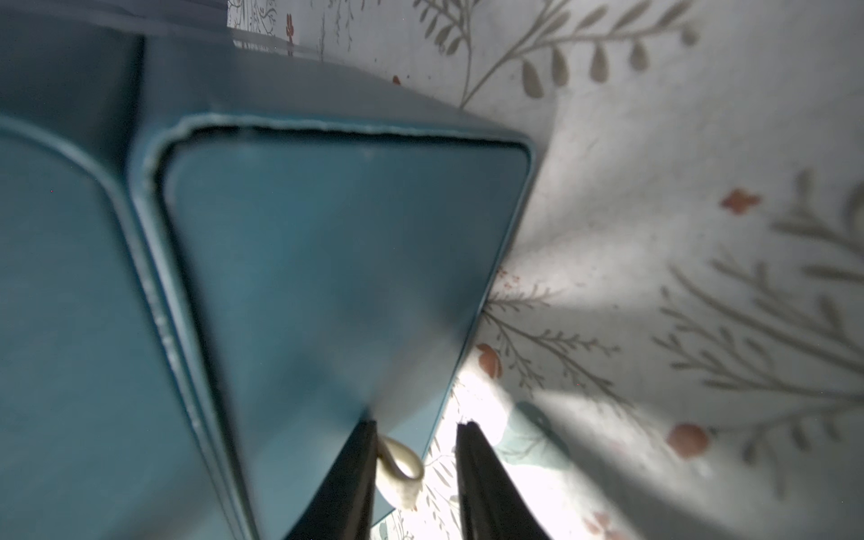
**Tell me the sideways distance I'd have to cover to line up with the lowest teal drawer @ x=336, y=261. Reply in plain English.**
The left/right displacement of the lowest teal drawer @ x=336, y=261 relative to the tool tip is 15mm left.

